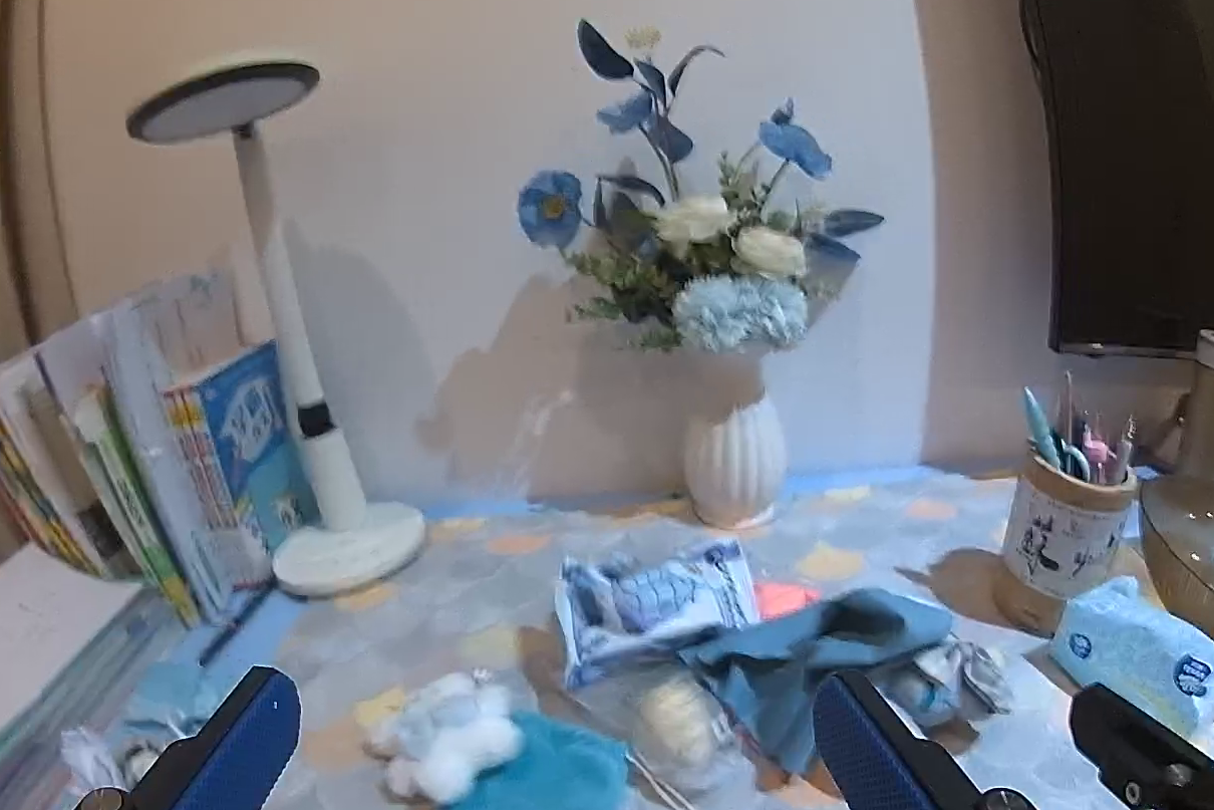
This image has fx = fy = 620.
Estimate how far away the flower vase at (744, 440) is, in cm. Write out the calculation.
Physical size ≈ 8.7 cm
Edge pixels: (684, 440), (785, 440)
Apparent size = 785 - 684 = 101 px
Depth = focal length * physical size / apparent size = 620 * 8.7 / 101 = 53.4 cm
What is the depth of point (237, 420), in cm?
52.0
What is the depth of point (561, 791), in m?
0.294
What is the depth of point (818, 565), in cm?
45.5
